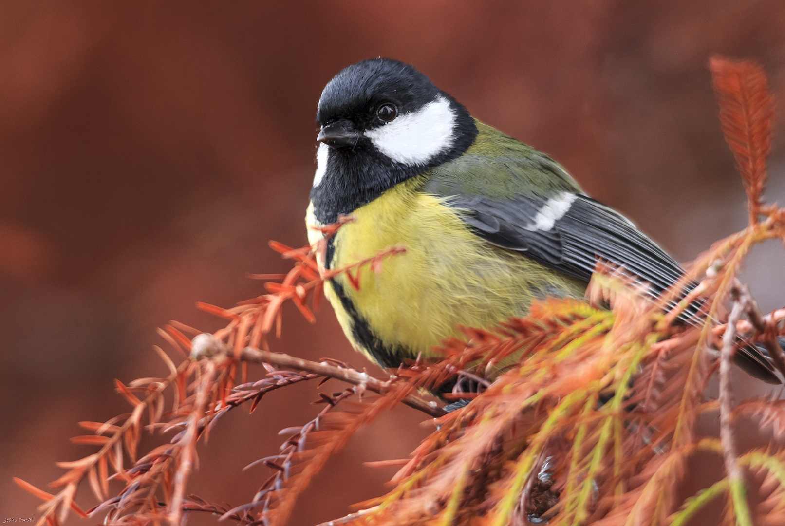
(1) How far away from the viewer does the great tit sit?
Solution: 0.169 m.
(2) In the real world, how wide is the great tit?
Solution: 0.049 m.
